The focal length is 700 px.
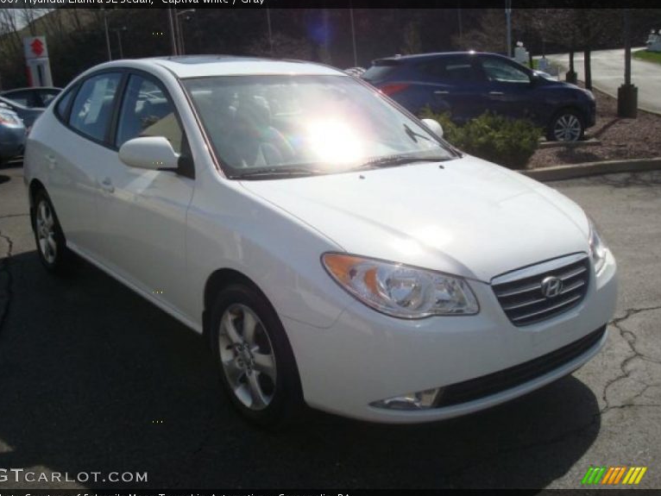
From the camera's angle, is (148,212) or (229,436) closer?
(229,436)

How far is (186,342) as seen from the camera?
13.9 ft

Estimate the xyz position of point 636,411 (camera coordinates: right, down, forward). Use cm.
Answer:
(143, 76, 329)

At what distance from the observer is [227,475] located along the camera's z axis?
9.42ft

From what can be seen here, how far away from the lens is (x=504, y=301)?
9.12ft

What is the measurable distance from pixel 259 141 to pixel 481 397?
69.6 inches

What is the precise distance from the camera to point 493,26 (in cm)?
3676

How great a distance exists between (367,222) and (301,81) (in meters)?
1.61

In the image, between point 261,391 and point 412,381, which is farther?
point 261,391

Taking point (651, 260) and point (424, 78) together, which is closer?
point (651, 260)

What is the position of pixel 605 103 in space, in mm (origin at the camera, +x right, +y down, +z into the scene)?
(7324, -3841, 18776)

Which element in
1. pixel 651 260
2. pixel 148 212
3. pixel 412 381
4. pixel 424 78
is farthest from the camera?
pixel 424 78

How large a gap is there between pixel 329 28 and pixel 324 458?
243ft

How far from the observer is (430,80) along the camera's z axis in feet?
37.4

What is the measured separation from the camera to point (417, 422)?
273 centimetres

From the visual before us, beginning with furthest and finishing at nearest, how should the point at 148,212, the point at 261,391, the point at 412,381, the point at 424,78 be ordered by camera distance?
1. the point at 424,78
2. the point at 148,212
3. the point at 261,391
4. the point at 412,381

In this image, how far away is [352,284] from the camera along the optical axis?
2.73 metres

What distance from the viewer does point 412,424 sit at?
120 inches

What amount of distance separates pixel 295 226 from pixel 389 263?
443mm

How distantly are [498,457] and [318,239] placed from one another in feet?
3.92

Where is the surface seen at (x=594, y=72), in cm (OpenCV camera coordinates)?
(1331, -889, 3557)

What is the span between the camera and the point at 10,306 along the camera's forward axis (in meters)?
4.90

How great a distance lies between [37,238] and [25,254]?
65 cm
